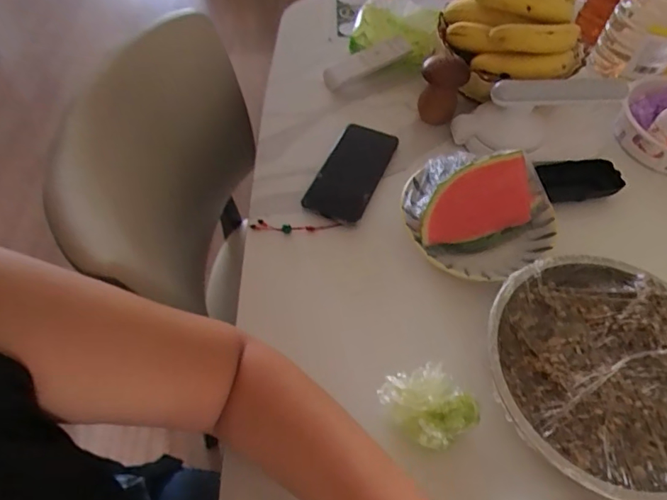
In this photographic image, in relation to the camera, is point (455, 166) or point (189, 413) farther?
point (455, 166)

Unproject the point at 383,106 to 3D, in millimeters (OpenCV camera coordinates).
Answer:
(74, -210, 678)

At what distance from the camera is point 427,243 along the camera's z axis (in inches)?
19.94

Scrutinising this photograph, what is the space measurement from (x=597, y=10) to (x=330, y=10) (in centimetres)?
42.8

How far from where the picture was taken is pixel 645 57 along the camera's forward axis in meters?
0.627

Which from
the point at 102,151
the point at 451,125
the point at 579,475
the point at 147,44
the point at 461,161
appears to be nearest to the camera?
the point at 579,475

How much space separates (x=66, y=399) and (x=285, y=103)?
0.509 meters

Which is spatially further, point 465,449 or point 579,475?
point 465,449

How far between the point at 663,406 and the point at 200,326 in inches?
15.38

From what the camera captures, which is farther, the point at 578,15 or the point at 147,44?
the point at 147,44

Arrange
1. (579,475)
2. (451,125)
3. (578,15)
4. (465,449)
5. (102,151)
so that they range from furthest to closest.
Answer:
(102,151), (578,15), (451,125), (465,449), (579,475)

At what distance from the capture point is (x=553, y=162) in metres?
0.590

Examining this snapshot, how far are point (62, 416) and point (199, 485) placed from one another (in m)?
0.395

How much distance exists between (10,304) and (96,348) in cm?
5.2

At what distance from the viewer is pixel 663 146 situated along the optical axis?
0.571 meters

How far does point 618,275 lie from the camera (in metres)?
0.445

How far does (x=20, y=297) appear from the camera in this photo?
0.244 m

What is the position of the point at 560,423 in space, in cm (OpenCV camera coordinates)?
(19.2, 14.8, 39.2)

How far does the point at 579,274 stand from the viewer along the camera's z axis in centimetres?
45.3

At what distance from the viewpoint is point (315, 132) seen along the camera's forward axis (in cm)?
64.2

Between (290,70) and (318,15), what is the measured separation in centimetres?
16.0

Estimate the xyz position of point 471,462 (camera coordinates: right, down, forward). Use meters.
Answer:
(0.130, 0.199, 0.434)

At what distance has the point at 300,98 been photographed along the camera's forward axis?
0.678 m
